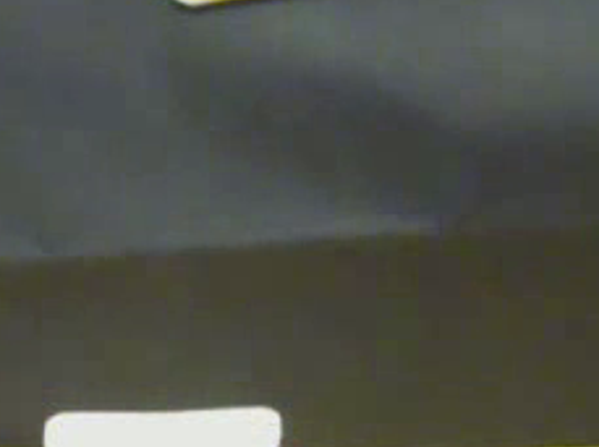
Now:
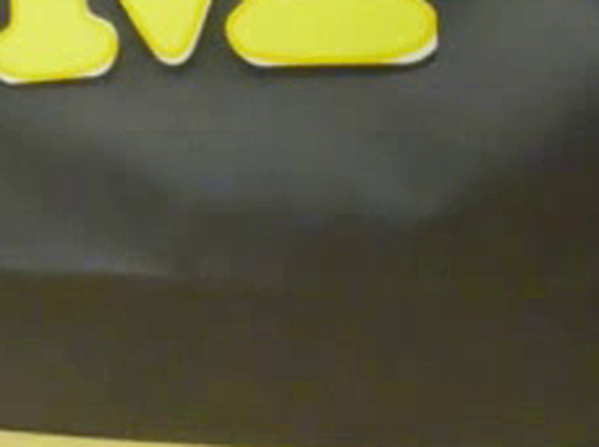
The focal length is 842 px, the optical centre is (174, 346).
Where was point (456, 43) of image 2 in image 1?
out of view
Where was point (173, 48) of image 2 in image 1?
out of view
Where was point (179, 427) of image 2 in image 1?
[462, 434]
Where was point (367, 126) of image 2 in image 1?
out of view
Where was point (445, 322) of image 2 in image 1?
out of view
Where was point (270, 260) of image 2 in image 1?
[578, 202]
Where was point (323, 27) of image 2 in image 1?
out of view
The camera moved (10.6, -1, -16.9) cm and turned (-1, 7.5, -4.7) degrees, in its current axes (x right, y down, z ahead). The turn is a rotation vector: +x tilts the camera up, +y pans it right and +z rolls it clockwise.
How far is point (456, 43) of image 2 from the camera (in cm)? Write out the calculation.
Same point in image 1: out of view, so can't triangulate
Depth ≈ 53.1 cm
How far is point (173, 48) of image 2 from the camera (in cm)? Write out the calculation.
Same point in image 1: out of view, so can't triangulate
Depth ≈ 61.7 cm
